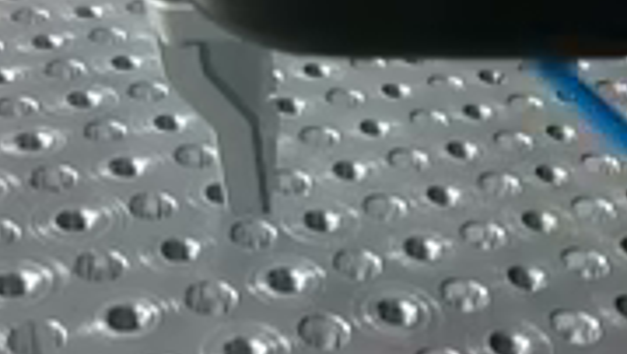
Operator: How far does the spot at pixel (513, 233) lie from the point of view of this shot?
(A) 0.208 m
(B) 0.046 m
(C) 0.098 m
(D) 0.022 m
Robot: A
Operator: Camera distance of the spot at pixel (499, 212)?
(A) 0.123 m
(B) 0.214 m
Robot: B
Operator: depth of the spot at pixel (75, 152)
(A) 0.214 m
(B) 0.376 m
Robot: A
